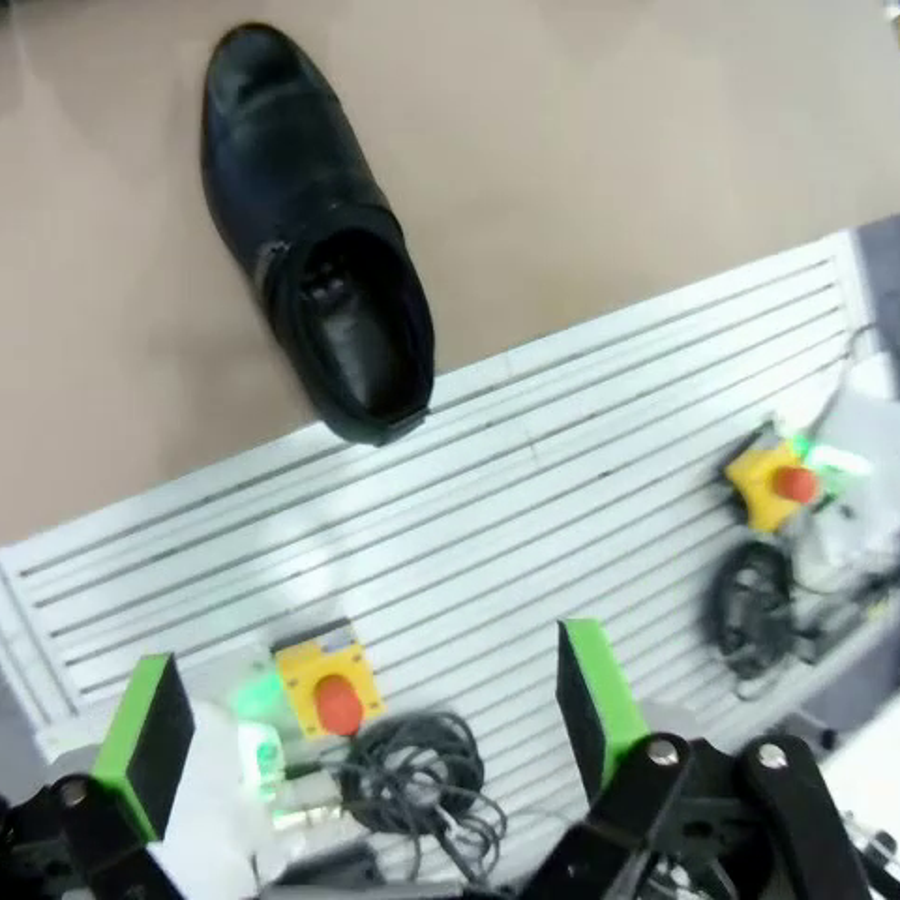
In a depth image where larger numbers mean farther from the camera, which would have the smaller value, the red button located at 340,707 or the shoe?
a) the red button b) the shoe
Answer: b
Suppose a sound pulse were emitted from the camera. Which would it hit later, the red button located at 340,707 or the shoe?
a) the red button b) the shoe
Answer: a
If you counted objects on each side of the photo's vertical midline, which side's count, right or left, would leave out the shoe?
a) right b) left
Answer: a
